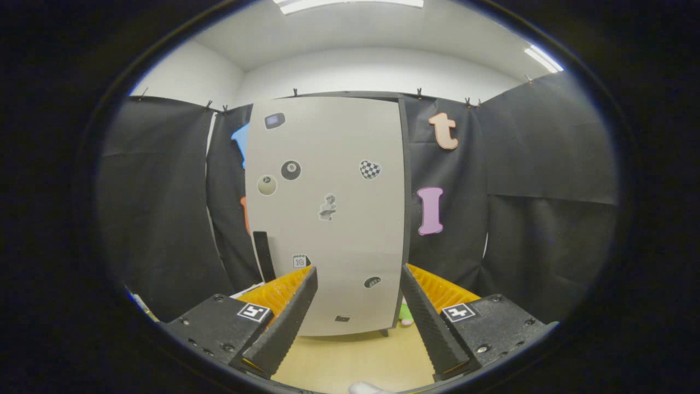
> Please report the distance between the lens and the shoe cabinet at pixel x=328, y=219. Answer in cm. Reply in plain English.
38.5 cm, roughly.
> Camera-wise, the checkered heart at pixel x=369, y=169 or point x=237, y=115, which is closer? Reply in plain English.
Closer: the checkered heart at pixel x=369, y=169
> Q: distance between the checkered heart at pixel x=369, y=169 and point x=404, y=254 in cm? Reply in plain English.
Roughly 26.3 cm.
> camera to the pale ball at pixel x=266, y=185 distance pls
Answer in cm. Reply in plain English.
Depth: 34.4 cm.
> Tell me the distance from the viewpoint to the small dark badge at pixel x=274, y=120. Answer in cm. Reply in plain English.
That's 32.9 cm.
> Answer this for the image: the black eight ball at pixel x=291, y=170 closer to the camera than point x=404, y=254?
yes
